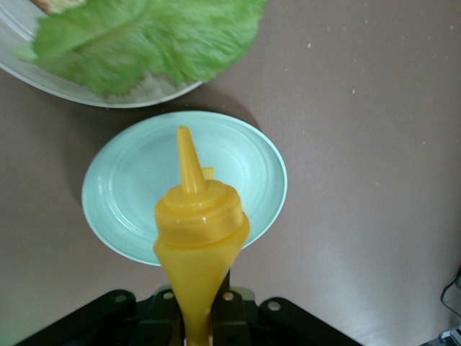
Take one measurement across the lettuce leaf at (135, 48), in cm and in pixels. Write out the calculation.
Physical size ≈ 14.2 cm
Endpoints: (19, 48), (248, 48)
Apparent size = 248 − 19 = 229 px
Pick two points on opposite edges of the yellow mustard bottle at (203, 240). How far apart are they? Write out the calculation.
Physical size ≈ 3.5 cm
Endpoints: (157, 227), (239, 251)
Apparent size = √((239 − 157)² + (251 − 227)²) = 85 px
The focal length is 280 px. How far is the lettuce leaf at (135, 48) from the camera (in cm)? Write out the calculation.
Distance = focal length × physical size ÷ apparent size = 280 × 14.2 ÷ 229 = 17.4 cm
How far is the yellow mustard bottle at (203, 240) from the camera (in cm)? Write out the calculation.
Distance = focal length × physical size ÷ apparent size = 280 × 3.5 ÷ 85 = 11.5 cm
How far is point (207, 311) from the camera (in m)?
0.11
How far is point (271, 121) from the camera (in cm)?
27.3
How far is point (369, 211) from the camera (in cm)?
39.6
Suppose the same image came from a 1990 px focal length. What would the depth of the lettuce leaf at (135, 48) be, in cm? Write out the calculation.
Distance = focal length × physical size ÷ apparent size = 1990 × 14.2 ÷ 229 = 123.4 cm
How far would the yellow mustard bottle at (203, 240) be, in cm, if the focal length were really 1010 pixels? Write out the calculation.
Distance = focal length × physical size ÷ apparent size = 1010 × 3.5 ÷ 85 = 41.6 cm
